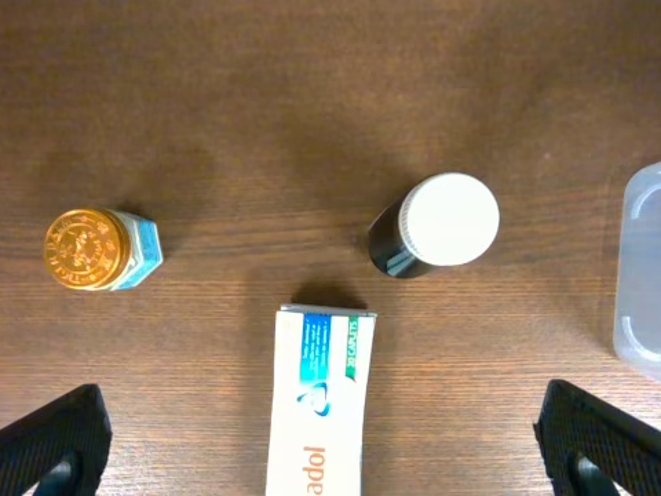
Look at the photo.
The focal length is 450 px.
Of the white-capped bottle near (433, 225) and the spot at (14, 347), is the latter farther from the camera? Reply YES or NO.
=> YES
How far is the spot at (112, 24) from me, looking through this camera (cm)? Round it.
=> 26 centimetres
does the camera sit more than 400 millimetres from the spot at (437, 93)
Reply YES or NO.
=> NO
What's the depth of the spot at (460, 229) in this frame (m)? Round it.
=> 0.14 metres
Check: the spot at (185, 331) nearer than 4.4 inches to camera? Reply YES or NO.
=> NO
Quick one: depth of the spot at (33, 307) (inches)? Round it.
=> 10 inches
